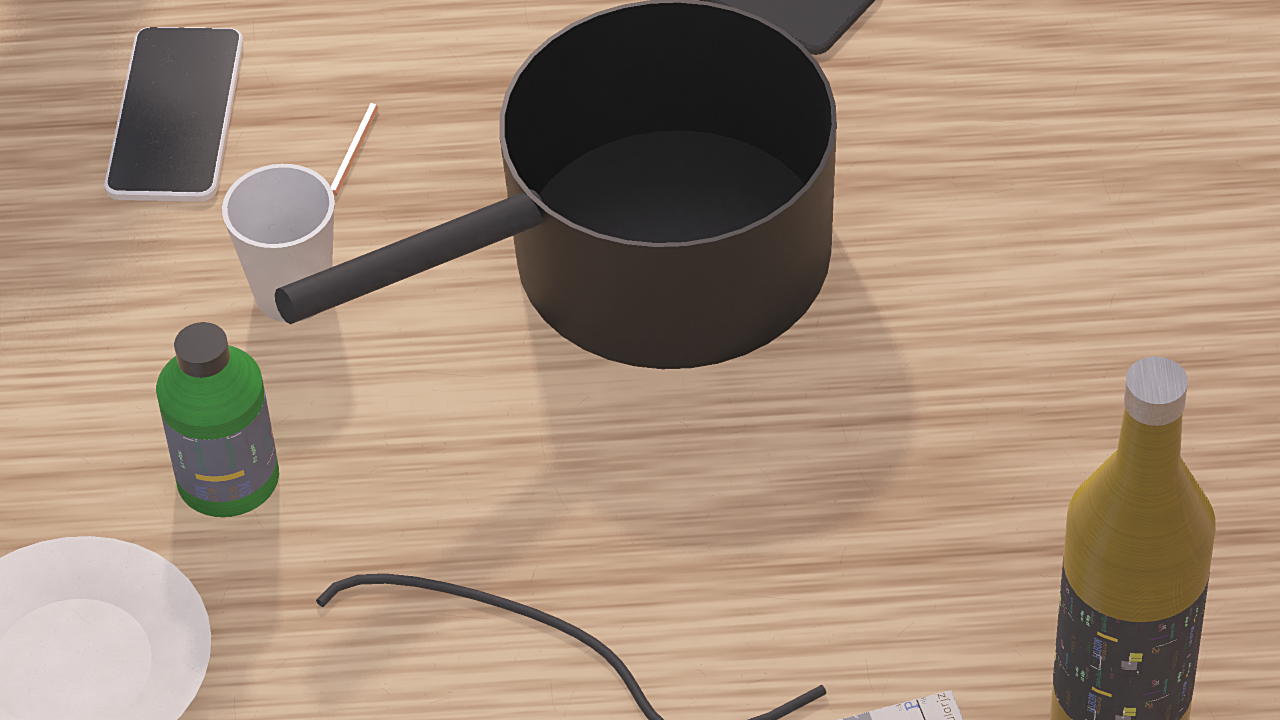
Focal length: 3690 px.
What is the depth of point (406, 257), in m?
2.102
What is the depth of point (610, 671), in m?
2.072
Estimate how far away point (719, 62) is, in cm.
227.4
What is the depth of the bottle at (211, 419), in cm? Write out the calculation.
True size ≈ 5.9 cm
Endpoints: (164, 429), (267, 409)
Size in the image = √((267 − 164)² + (429 − 409)²) = 105 px
Depth = focal length × true size ÷ size in the image = 3690 × 5.9 ÷ 105 = 207.3 cm
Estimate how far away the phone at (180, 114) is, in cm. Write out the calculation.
True size ≈ 7.2 cm
Endpoints: (121, 104), (228, 123)
Size in the image = √((228 − 121)² + (123 − 104)²) = 109 px
Depth = focal length × true size ÷ size in the image = 3690 × 7.2 ÷ 109 = 243.7 cm
